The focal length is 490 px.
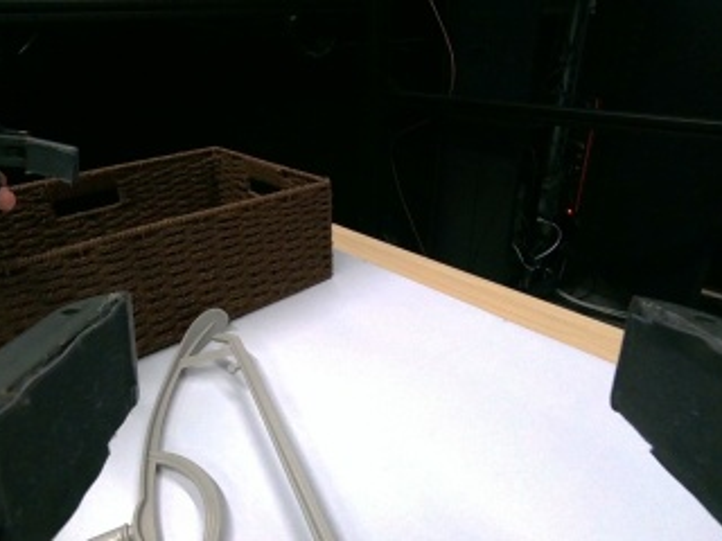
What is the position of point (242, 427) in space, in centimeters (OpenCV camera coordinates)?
(-9.2, 12.2, 37.5)

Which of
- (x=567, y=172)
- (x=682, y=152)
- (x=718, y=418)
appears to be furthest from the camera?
(x=567, y=172)

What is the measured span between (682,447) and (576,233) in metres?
1.75

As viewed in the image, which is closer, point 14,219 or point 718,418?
point 718,418

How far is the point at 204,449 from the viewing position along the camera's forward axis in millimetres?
353

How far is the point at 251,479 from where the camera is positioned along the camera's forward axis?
0.33m

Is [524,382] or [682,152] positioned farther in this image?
[682,152]

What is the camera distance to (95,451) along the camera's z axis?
77mm

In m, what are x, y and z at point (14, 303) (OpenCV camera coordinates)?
(-0.268, 0.025, 0.359)

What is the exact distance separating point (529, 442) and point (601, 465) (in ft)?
0.15

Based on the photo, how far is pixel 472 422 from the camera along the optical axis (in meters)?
0.38

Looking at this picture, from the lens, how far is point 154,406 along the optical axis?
0.39 m

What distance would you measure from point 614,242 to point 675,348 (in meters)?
1.69

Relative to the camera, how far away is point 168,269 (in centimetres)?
43.6

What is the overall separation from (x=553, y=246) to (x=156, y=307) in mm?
1487

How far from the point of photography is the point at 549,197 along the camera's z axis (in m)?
1.65

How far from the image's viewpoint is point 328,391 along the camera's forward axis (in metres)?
0.41

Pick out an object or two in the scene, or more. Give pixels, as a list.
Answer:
- hanger (265, 418)
